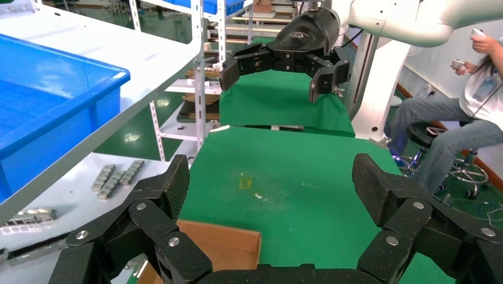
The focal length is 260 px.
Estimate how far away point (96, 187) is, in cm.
74.6
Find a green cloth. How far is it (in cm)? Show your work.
Location: (266, 100)
Edges: (221, 95), (343, 106)
Span in pixels = √((343 − 221)² + (106 − 95)²) = 122 px
Actual span ≈ 63.7 cm
Depth = focal length × actual span ÷ span in pixels = 260 × 63.7 ÷ 122 = 135.8 cm
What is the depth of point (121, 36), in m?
0.617
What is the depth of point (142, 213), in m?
0.102
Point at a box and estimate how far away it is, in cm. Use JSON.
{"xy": [60, 87], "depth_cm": 38.2}
